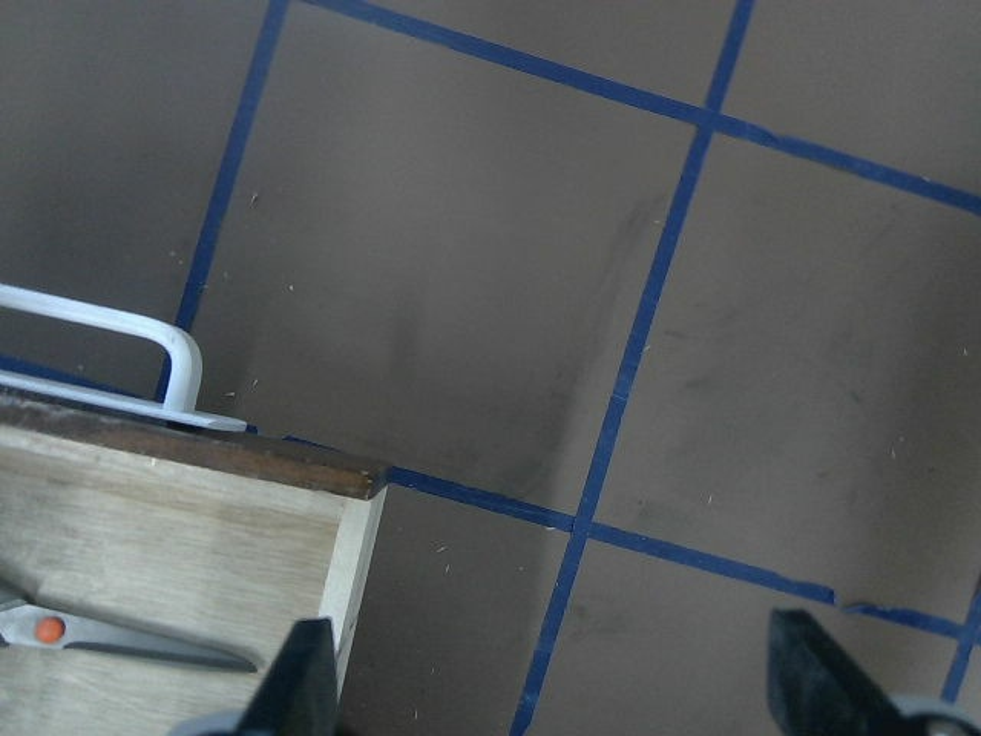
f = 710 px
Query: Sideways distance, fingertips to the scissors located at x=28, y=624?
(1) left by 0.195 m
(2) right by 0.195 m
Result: 1
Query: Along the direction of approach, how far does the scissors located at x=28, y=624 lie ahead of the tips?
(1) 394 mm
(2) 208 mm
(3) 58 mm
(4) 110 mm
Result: 4
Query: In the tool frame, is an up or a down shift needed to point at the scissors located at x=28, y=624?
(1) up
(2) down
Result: 2
